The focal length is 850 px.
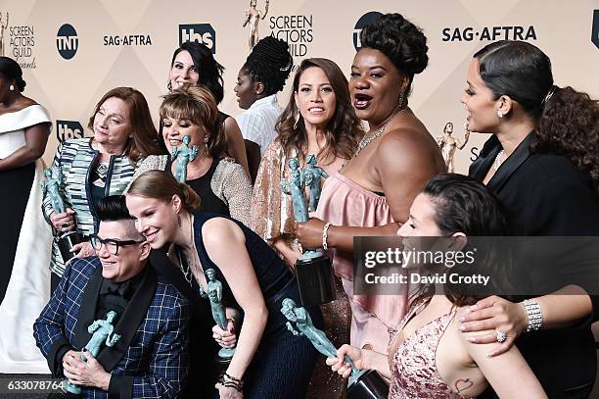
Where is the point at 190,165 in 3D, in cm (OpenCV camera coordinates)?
(-37, -12, 291)

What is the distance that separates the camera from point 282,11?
4.80 metres

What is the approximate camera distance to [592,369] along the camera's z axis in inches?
65.7

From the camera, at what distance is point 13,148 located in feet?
13.0

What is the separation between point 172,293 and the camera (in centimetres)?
246

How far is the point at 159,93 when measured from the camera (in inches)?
212

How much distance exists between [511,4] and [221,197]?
73.0 inches

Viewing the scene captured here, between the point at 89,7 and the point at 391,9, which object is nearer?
the point at 391,9

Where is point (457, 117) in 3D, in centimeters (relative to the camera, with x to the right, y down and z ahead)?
(77, -40, 413)

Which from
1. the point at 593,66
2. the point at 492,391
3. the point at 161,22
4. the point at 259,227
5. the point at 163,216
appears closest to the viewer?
the point at 492,391

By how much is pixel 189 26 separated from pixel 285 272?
3134 mm

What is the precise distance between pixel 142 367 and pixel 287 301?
0.68 metres

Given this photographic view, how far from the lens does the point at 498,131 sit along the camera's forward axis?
5.81ft

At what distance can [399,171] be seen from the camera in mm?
2084

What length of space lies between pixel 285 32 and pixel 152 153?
5.93 ft

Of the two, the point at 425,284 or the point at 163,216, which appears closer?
the point at 425,284

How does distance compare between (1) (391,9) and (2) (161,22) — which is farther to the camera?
(2) (161,22)

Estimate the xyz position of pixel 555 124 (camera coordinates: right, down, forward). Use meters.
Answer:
(0.50, -0.15, 1.67)

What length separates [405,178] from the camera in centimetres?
207

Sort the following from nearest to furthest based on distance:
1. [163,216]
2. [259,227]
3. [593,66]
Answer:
[163,216]
[259,227]
[593,66]

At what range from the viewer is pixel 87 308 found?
2.49 meters

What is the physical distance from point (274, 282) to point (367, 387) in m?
0.66

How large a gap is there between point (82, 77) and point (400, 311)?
162 inches
